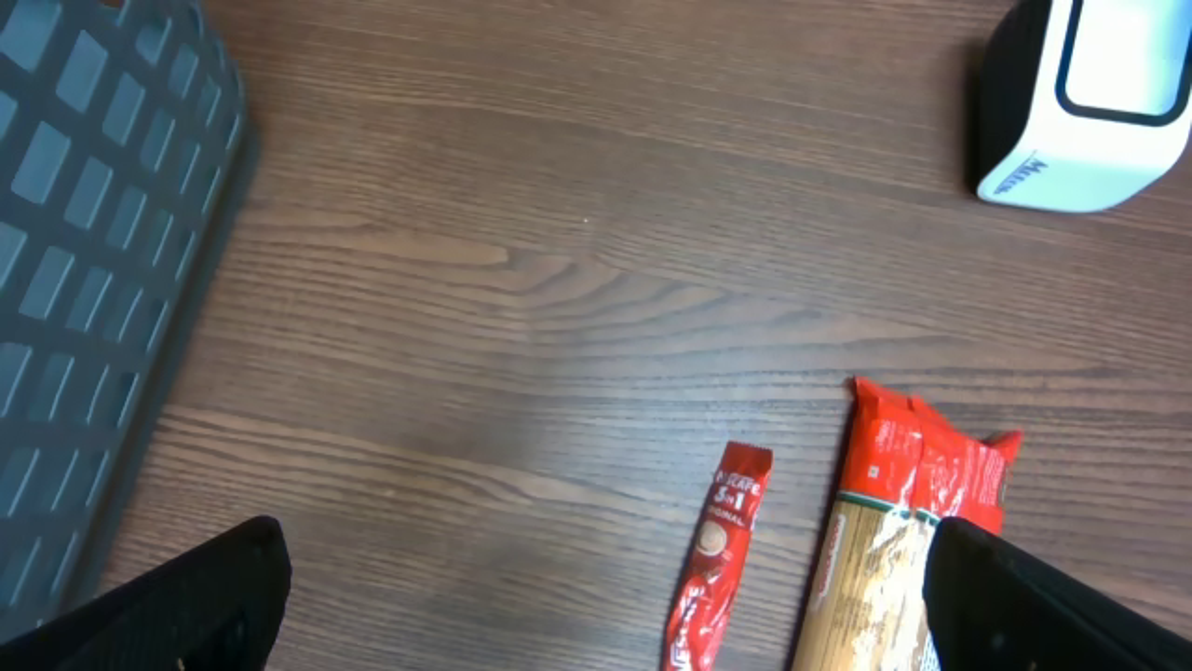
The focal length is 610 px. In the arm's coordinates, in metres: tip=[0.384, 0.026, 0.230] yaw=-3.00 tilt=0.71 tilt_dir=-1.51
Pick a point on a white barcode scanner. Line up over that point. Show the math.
White barcode scanner: pixel (1086, 73)
Spot straight below the gripper: (565, 508)
Offset right in the picture ≈ 0.267 m
Offset up in the picture ≈ 0.225 m
Picture right, in the arm's axes = (cos(yaw), sin(yaw)) = (cos(-3.00), sin(-3.00)) = (-0.990, -0.141)
Picture up, in the arm's axes = (-sin(yaw), cos(yaw)) = (0.141, -0.990)
Move = offset right × picture right + offset up × picture up = 0.267 × (-0.990, -0.141) + 0.225 × (0.141, -0.990) = (-0.233, -0.260) m
Target = tip + move = (0.384, 0.026) + (-0.233, -0.260) = (0.151, -0.234) m
Length of the move = √((-0.233)² + (-0.260)²) = 0.349 m
Lined up already (within 0.02 m)? 0.349 ≥ 0.02, so no
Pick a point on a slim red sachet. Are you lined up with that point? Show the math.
Slim red sachet: pixel (697, 623)
Spot straight below the gripper: (565, 508)
Offset right in the picture ≈ 0.068 m
Offset up in the picture ≈ -0.056 m
Picture right, in the arm's axes = (cos(yaw), sin(yaw)) = (cos(-3.00), sin(-3.00)) = (-0.990, -0.141)
Picture up, in the arm's axes = (-sin(yaw), cos(yaw)) = (0.141, -0.990)
Move = offset right × picture right + offset up × picture up = 0.068 × (-0.990, -0.141) + (-0.056) × (0.141, -0.990) = (-0.075, 0.046) m
Target = tip + move = (0.384, 0.026) + (-0.075, 0.046) = (0.309, 0.072) m
Length of the move = √((-0.075)² + 0.046²) = 0.088 m
Lined up (within 0.02 m)? 0.088 ≥ 0.02, so no
